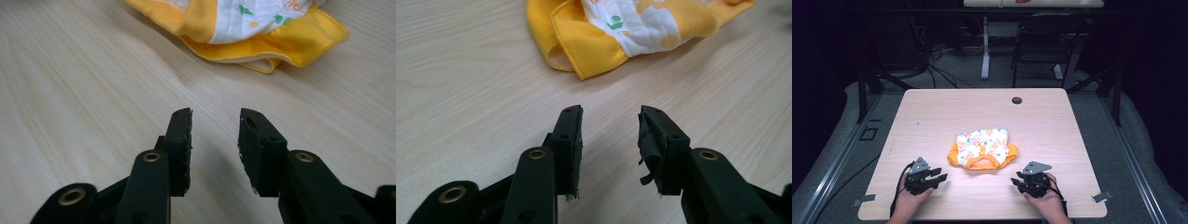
* **point <271, 62> depth from viewpoint:** 6 inches.
* **camera depth of the garment located at <252, 28>:** 6 inches.
* **depth to point <86, 107>:** 6 inches.
* **viewer distance to point <11, 23>:** 7 inches.
* **camera range to point <96, 82>:** 6 inches.
* **camera-to-point <248, 154> distance:** 3 inches.
* **distance from camera to point <199, 115>:** 6 inches.
